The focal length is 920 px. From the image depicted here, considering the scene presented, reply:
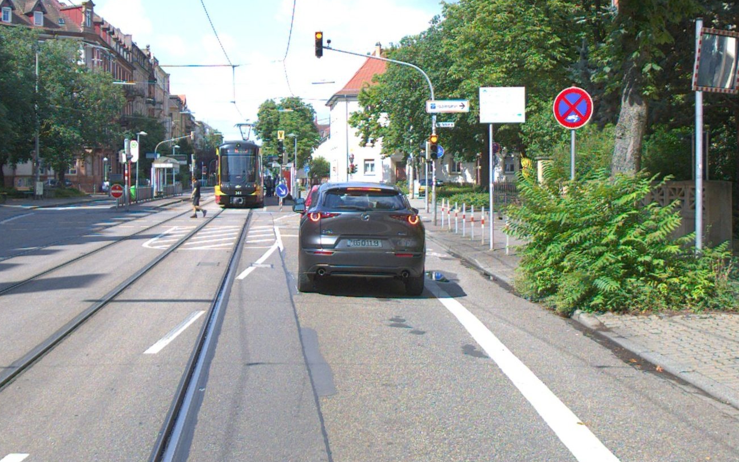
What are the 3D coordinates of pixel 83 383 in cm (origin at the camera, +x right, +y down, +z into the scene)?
(-214, 109, 688)

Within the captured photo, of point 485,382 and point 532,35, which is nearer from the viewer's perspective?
point 485,382

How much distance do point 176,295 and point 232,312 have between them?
1.83 m

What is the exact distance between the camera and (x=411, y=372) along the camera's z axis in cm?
768

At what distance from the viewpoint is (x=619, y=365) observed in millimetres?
8430

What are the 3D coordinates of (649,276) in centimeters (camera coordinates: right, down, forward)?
(347, 53, 1162)

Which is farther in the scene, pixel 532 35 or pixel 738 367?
pixel 532 35

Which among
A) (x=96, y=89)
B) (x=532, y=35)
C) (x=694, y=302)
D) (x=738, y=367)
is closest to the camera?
(x=738, y=367)

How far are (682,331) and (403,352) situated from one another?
11.5 feet

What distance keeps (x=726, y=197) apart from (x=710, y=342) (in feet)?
28.1

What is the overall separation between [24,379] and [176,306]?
13.2 feet

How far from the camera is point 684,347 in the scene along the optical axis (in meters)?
9.28

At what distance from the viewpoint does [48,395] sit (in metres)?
6.63

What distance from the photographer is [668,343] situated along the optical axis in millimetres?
9558

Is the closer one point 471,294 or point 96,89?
point 471,294

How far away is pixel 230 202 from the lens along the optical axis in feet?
157

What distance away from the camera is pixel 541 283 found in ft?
41.7

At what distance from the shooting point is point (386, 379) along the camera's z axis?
292 inches

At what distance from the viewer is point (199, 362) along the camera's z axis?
7.96 metres

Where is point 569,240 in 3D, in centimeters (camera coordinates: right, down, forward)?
(266, 12, 1242)

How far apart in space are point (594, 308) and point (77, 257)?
1089cm

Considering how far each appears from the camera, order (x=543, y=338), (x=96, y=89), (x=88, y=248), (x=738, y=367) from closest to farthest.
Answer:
(x=738, y=367) < (x=543, y=338) < (x=88, y=248) < (x=96, y=89)

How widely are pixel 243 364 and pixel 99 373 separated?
118cm
